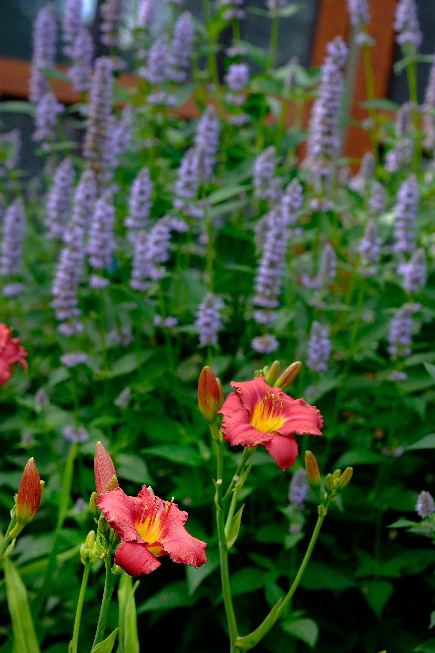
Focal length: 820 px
Confirm or deny: the red-brown bud casing at (27, 497) is wider than 8 millimetres.
A) Yes
B) No
Answer: A) Yes
How much jaw opening does the daylily stem at (105, 599) require?
Answer: 6 millimetres.
Measured side to side, is the daylily petal at (121, 513) larger than 50 millimetres?
A) No
B) Yes
Answer: A) No
Any idea how far the daylily stem at (105, 599) is from the daylily petal at (121, 513)?
A) 48 millimetres
B) 76 millimetres
C) 190 millimetres
D) 120 millimetres
Answer: B) 76 millimetres
What distance separates the red-brown bud casing at (27, 497) from the partially open bloom at (149, 531)?
A) 103 millimetres
B) 161 millimetres
Answer: A) 103 millimetres
